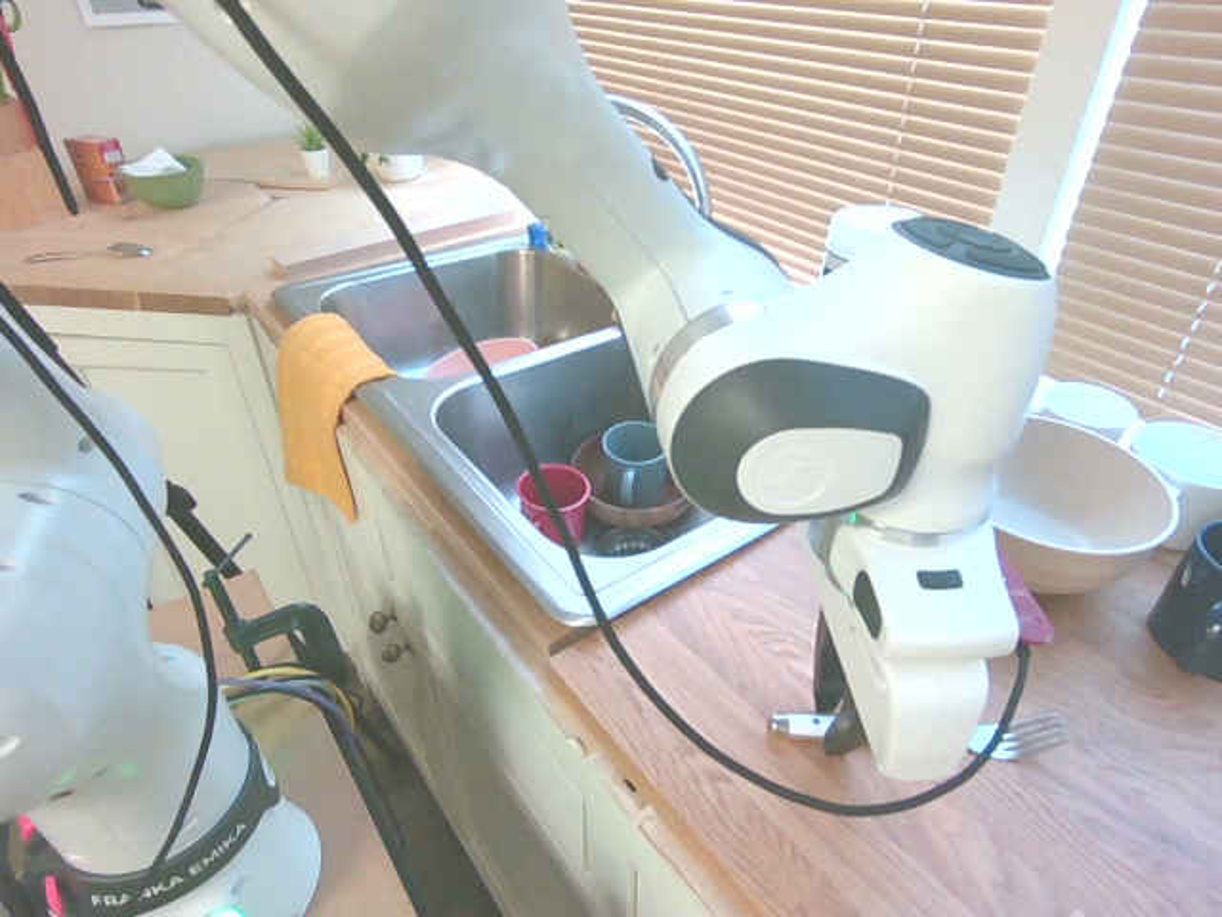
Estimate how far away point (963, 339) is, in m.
0.302
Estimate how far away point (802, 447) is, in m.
0.304
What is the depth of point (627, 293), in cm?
39.5
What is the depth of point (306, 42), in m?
0.208
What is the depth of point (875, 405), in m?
0.299
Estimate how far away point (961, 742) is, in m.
0.360
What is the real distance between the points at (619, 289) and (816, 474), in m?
0.151
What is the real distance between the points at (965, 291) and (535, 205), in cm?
19.3
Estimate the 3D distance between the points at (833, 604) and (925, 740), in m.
0.110
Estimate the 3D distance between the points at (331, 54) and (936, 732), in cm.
36.7
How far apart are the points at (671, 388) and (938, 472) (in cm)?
12.8
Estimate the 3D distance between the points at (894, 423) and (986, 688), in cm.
14.5
